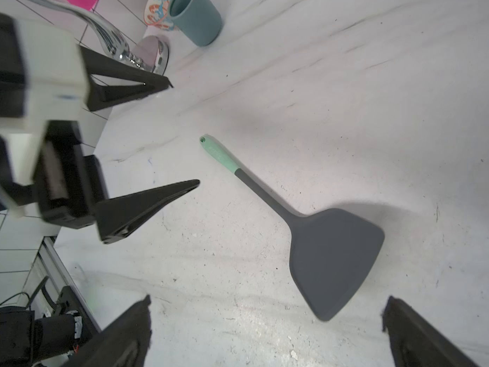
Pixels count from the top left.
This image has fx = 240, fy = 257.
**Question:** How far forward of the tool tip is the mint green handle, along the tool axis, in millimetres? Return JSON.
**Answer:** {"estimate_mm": 313}

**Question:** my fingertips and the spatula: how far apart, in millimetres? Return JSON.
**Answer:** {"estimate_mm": 171}

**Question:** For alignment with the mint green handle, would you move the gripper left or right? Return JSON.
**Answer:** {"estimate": "left"}

